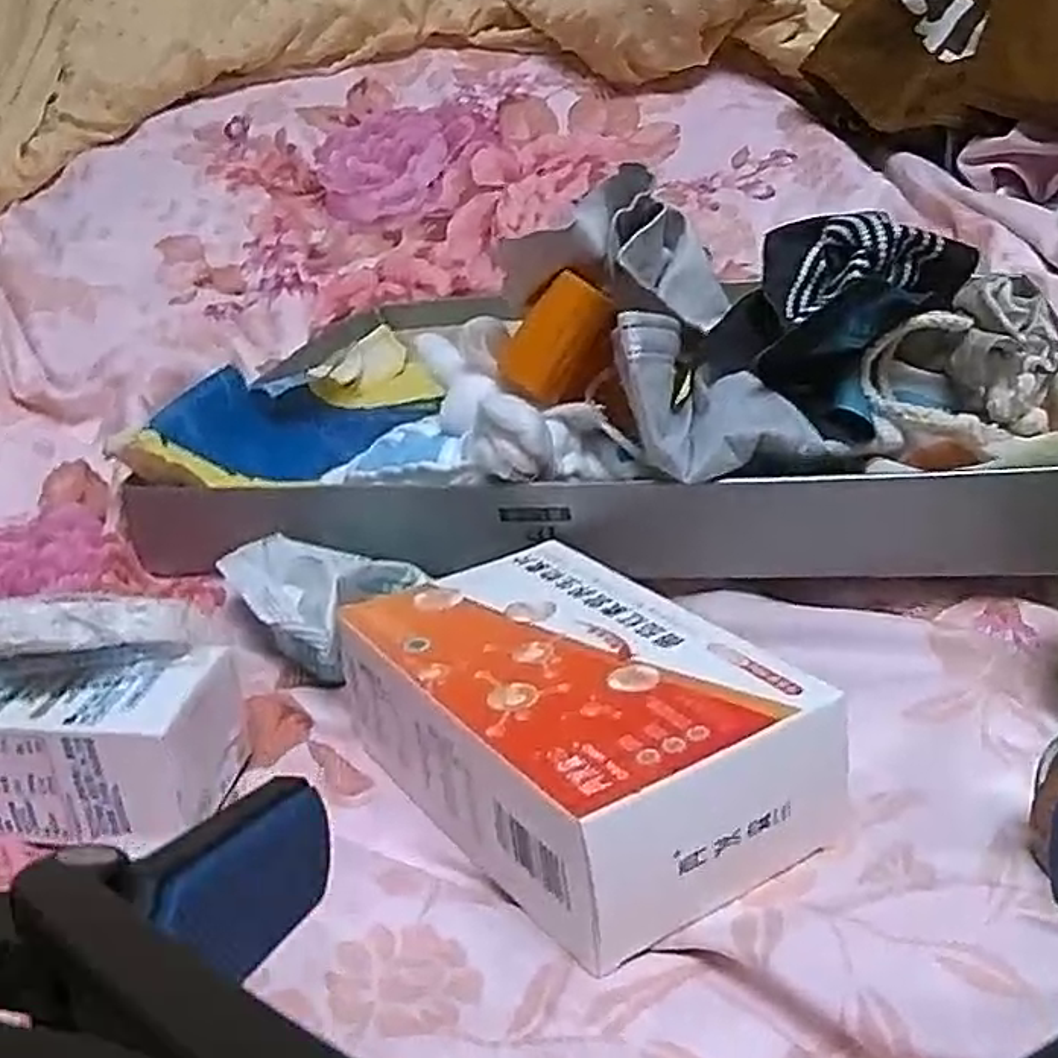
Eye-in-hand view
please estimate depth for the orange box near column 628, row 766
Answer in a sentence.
The camera's distance to the orange box near column 628, row 766 comes out to 23.3 centimetres.

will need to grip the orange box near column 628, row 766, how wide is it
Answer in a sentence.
A grasp on the orange box near column 628, row 766 requires a jaw opening of about 8.4 centimetres.

